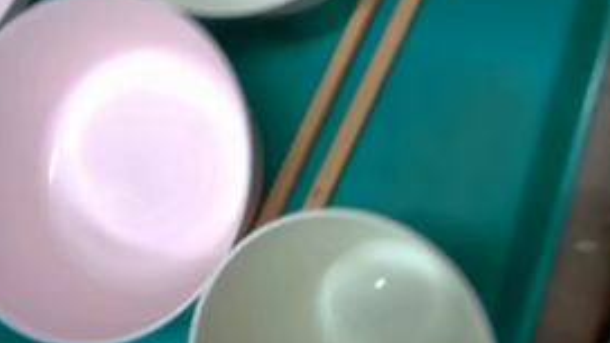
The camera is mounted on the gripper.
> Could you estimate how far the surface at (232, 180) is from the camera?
about 0.280 m
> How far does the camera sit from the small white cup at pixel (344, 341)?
about 0.259 m
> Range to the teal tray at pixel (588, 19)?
about 0.247 m
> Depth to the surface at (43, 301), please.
about 0.275 m
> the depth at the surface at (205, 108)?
about 0.284 m
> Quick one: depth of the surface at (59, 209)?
about 0.298 m
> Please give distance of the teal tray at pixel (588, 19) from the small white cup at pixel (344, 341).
about 0.140 m
